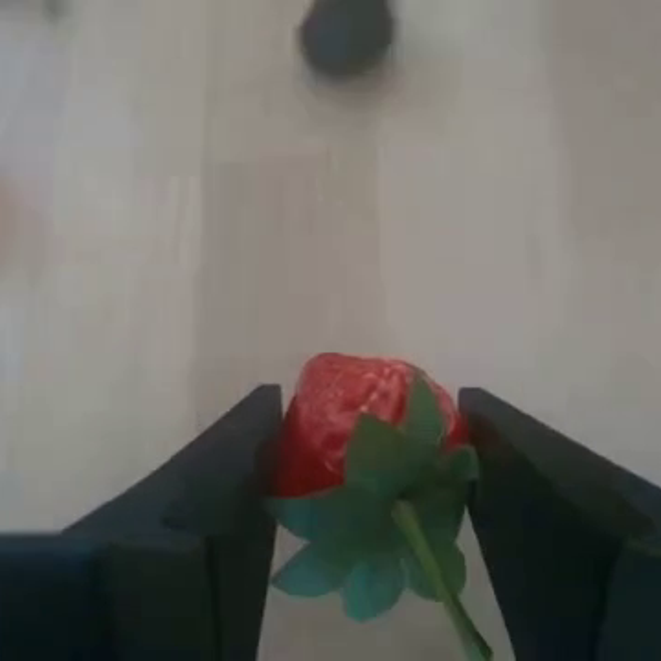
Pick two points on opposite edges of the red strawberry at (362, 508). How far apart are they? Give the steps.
Physical size ≈ 3.0 cm
Opposite edges: (271, 513), (465, 504)
Size in the image = √((465 - 271)² + (513 - 504)²) = 194 px
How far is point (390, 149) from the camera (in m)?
0.15
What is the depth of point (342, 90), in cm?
16.3
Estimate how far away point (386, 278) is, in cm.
14.5
